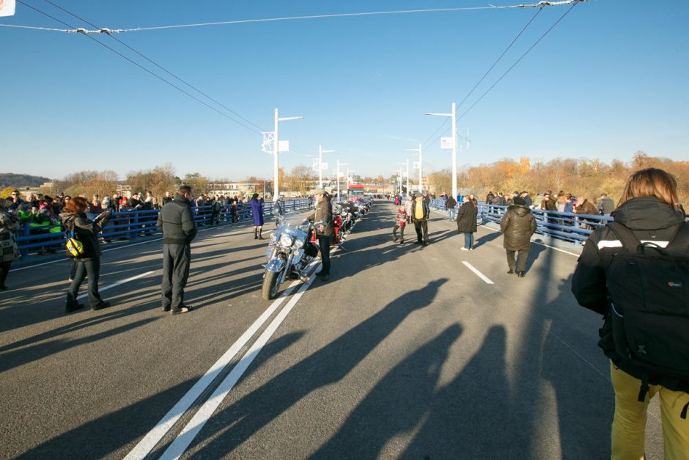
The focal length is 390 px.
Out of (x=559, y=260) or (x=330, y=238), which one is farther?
(x=559, y=260)

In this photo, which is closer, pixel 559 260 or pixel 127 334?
pixel 127 334

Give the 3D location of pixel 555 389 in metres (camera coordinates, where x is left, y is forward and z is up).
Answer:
(-1.94, 3.55, -1.46)

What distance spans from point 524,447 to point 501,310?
3.54 meters

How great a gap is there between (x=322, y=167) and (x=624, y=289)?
4845cm

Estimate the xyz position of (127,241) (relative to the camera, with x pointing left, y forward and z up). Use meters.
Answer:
(8.75, 15.60, -0.44)

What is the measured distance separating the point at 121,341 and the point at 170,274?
142cm

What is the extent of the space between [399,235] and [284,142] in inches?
573

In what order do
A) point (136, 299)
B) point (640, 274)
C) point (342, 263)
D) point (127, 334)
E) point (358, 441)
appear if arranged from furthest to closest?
point (342, 263)
point (136, 299)
point (127, 334)
point (358, 441)
point (640, 274)

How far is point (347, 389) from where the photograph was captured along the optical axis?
3.53 metres

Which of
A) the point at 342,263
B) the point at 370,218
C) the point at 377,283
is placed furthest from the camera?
the point at 370,218

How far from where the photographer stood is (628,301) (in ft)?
6.10

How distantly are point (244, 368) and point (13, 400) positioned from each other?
1.96 m

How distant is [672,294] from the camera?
1733mm

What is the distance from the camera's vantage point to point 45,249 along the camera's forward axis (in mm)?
12109

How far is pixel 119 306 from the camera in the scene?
20.6 ft

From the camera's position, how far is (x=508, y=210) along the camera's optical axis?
8867mm

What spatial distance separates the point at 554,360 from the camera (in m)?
4.17

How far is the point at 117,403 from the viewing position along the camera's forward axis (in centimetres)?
330

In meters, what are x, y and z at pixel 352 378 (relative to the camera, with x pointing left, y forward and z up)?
(-0.08, 3.73, -1.43)

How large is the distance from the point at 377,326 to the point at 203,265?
6.38 meters

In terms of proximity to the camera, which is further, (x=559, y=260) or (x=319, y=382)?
(x=559, y=260)

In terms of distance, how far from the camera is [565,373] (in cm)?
388
